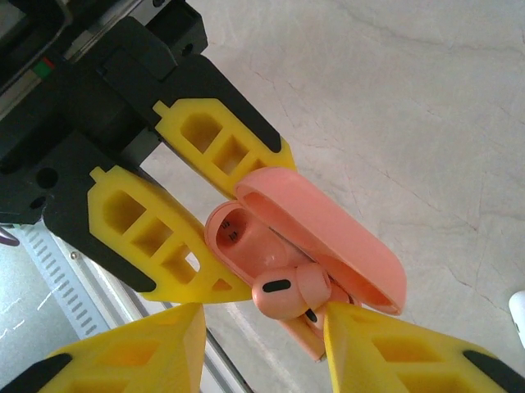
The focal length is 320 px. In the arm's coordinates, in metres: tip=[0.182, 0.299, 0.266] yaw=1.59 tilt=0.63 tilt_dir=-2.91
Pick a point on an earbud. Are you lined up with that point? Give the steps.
Earbud: at (287, 293)
Where the gripper would land if lowered straight down: (263, 318)
Error right in the picture ~ 0.007 m
Error up in the picture ~ 0.007 m
Picture right, in the arm's axes = (cos(yaw), sin(yaw)) = (cos(1.59), sin(1.59)) = (-0.019, 1.000)
Picture up, in the arm's axes = (-sin(yaw), cos(yaw)) = (-1.000, -0.019)
Move = error right * picture right + error up * picture up = 0.007 * (-0.019, 1.000) + 0.007 * (-1.000, -0.019) = (-0.007, 0.007) m
Goal = tip + move = (0.182, 0.299) + (-0.007, 0.007) = (0.175, 0.306) m
Distance to move = sqrt((-0.007)**2 + 0.007**2) = 0.010 m
Lined up (within 0.02 m)? 0.010 < 0.02, so yes
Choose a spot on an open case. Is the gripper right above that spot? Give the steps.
Open case: at (328, 225)
Where the gripper would land if lowered straight down: (263, 318)
Error right in the picture ~ 0.018 m
Error up in the picture ~ 0.026 m
Picture right, in the arm's axes = (cos(yaw), sin(yaw)) = (cos(1.59), sin(1.59)) = (-0.019, 1.000)
Picture up, in the arm's axes = (-sin(yaw), cos(yaw)) = (-1.000, -0.019)
Move = error right * picture right + error up * picture up = 0.018 * (-0.019, 1.000) + 0.026 * (-1.000, -0.019) = (-0.026, 0.018) m
Goal = tip + move = (0.182, 0.299) + (-0.026, 0.018) = (0.156, 0.317) m
Distance to move = sqrt((-0.026)**2 + 0.018**2) = 0.032 m
Lined up (within 0.02 m)? 0.032 >= 0.02, so no
